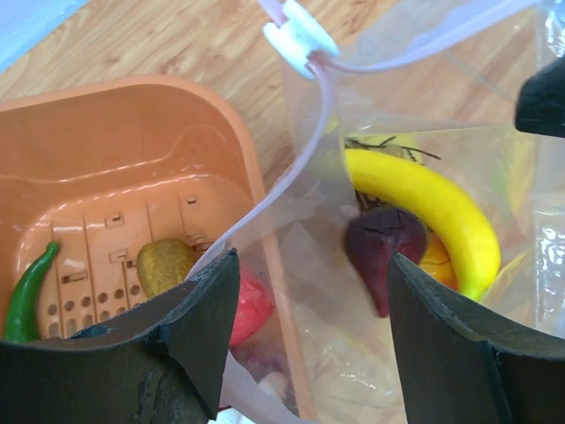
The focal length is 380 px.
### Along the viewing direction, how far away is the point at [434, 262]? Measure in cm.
26.3 centimeters

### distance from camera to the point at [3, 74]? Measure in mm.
483 millimeters

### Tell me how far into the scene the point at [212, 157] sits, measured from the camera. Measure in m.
0.370 meters

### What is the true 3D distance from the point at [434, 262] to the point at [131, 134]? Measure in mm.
256 millimeters

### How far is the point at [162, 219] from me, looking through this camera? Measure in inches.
15.5 inches

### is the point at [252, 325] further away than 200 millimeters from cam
yes

